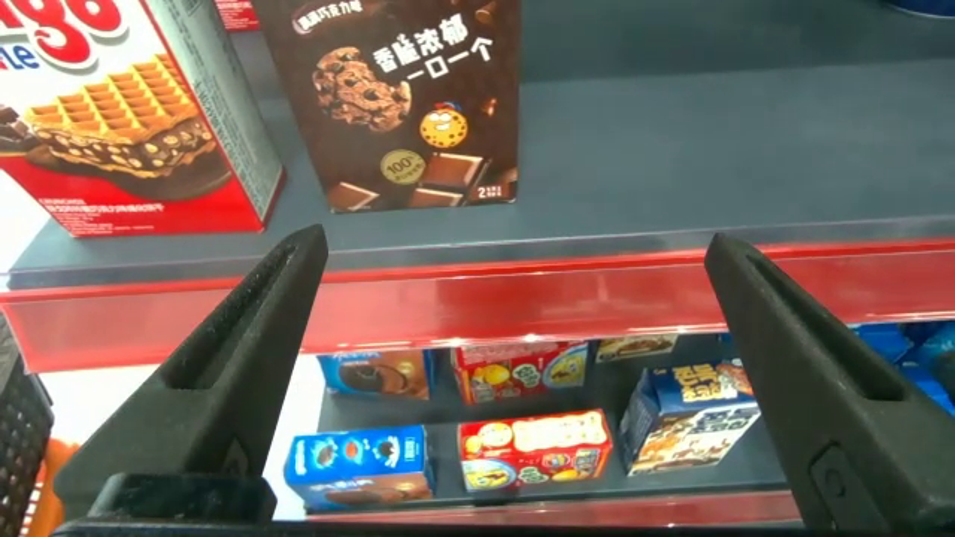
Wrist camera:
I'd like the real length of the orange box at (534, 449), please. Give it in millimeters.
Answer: About 139 mm
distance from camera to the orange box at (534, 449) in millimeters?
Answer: About 449 mm
